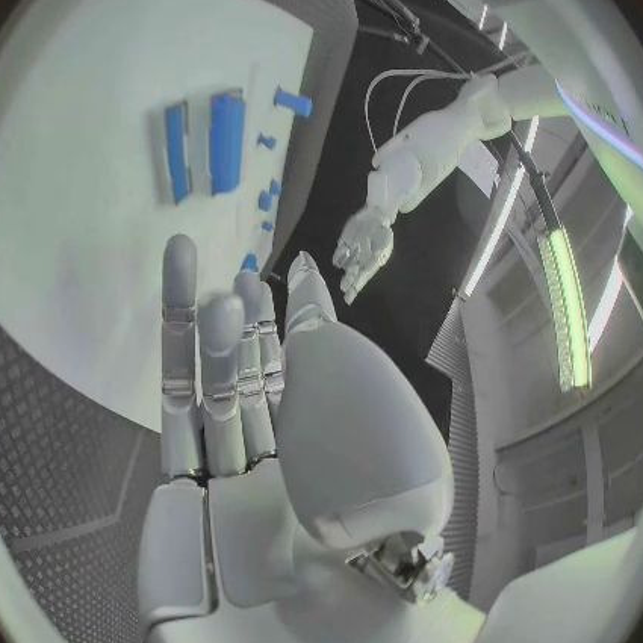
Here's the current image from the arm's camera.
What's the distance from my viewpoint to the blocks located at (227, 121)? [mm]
About 103 mm.

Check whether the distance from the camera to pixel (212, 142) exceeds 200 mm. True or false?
False.

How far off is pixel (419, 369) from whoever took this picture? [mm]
The depth is 1249 mm.

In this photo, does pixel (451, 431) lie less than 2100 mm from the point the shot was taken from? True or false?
True.

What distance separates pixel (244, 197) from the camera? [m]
Roughly 0.229 m from the viewpoint.

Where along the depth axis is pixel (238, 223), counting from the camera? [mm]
244 mm or so.

